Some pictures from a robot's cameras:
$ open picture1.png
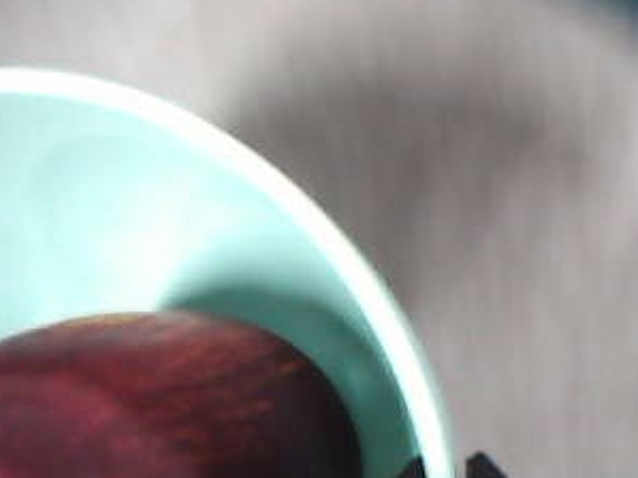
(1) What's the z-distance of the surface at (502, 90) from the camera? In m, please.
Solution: Approximately 0.18 meters.
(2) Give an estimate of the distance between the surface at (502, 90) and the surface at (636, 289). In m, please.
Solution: Approximately 0.05 meters.
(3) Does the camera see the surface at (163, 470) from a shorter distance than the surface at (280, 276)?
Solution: Yes.
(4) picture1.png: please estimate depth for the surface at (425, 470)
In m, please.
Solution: Approximately 0.12 meters.
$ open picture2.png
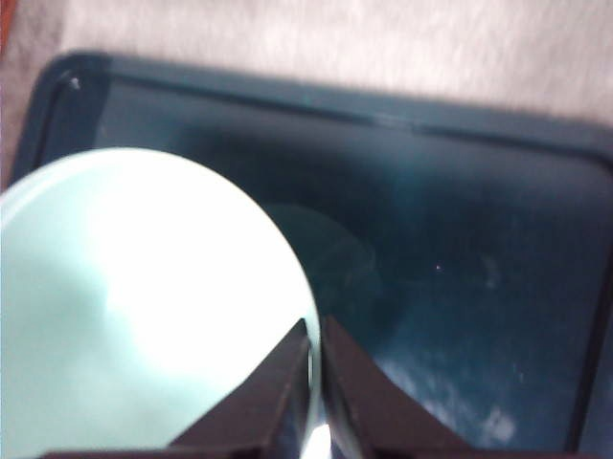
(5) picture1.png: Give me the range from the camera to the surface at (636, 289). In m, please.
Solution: Approximately 0.17 meters.
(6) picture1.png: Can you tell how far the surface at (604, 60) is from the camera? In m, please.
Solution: Approximately 0.18 meters.
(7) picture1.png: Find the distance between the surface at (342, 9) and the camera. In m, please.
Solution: Approximately 0.20 meters.
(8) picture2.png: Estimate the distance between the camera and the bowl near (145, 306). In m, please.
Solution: Approximately 0.16 meters.
